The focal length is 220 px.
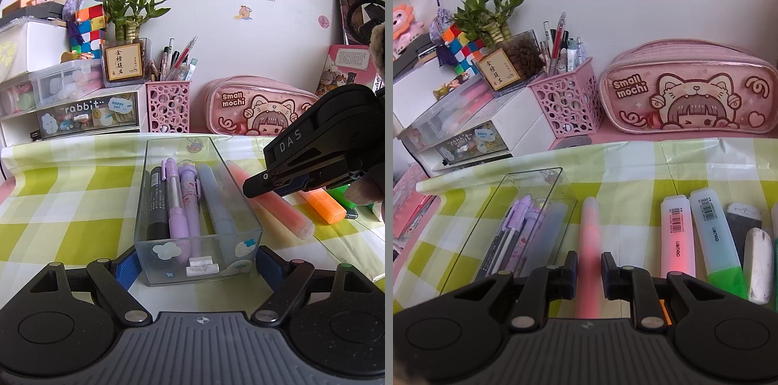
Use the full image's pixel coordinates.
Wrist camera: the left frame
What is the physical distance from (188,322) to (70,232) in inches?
6.54

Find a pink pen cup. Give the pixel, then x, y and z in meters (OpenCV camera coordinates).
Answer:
[168,106], at (-0.040, -0.143, 0.350)

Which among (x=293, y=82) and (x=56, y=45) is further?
(x=293, y=82)

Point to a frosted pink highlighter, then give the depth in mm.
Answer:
(280, 207), 179 mm

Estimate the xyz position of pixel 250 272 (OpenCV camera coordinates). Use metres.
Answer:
(0.041, 0.057, 0.147)

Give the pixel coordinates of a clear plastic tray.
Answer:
(173,266)

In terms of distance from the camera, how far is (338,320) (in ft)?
0.16

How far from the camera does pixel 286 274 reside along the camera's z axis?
0.09 m

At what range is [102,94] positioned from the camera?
24.5 cm

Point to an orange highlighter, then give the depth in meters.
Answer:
(326, 207), 0.187 meters

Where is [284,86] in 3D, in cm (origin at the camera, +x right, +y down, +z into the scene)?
(15.4, -18.1, 32.5)

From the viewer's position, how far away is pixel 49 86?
21.3 centimetres

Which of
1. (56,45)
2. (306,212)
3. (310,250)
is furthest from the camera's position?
(56,45)

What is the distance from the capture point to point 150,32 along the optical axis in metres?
0.33

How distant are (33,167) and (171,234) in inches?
9.00

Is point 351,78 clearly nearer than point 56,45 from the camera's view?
No

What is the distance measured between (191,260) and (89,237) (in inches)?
4.04

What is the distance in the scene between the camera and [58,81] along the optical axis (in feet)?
0.70

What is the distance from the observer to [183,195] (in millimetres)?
202

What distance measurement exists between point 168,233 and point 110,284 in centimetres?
8.3

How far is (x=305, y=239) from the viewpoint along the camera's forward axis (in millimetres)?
162
